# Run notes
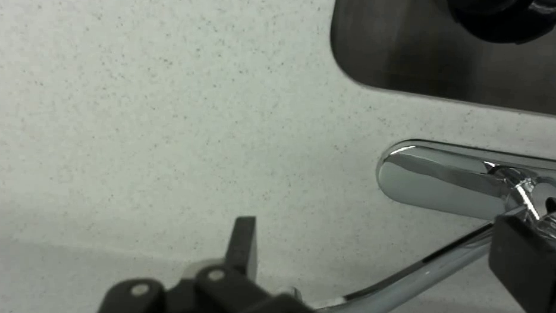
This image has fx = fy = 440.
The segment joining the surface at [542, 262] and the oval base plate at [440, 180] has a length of 24.1 cm.
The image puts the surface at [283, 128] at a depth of 35.9 cm.
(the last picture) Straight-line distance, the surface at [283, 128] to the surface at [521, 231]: 23.7 cm.
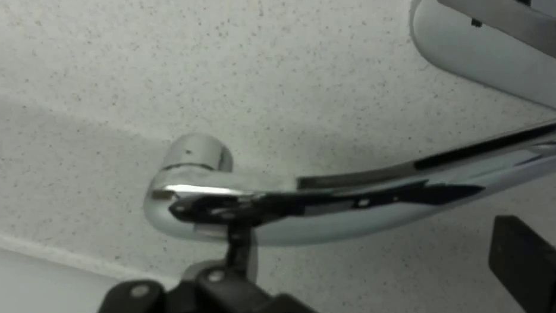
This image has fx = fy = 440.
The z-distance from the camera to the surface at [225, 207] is 14.3 cm.
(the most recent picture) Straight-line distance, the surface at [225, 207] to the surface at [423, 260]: 17.9 cm.
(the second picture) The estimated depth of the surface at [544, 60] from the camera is 21.2 cm.
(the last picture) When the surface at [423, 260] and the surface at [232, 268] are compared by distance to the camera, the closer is the surface at [232, 268].
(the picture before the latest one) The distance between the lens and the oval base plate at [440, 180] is 35.8 cm.
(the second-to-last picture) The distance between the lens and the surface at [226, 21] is 32.1 cm.
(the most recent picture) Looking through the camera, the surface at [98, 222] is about 24.5 cm away.
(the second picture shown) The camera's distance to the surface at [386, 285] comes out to 25.5 cm.
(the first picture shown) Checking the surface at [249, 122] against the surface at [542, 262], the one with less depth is the surface at [542, 262].
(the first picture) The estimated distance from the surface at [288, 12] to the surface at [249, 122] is 9.3 cm.
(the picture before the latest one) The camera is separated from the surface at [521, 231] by 13.8 cm.
